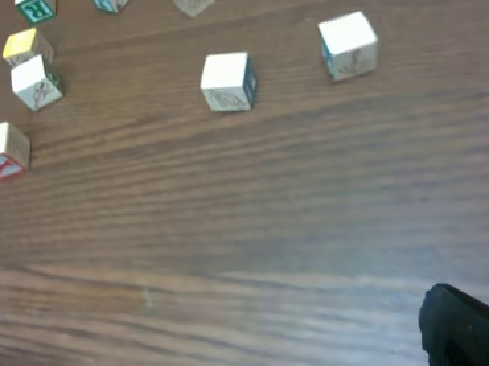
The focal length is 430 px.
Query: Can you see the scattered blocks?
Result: yep
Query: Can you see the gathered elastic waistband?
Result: nope
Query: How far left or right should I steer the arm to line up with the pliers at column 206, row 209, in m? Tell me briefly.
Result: This photo doesn't show any pliers.
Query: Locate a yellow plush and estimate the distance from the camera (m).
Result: I can't answer that: there isn't a yellow plush in the photo.
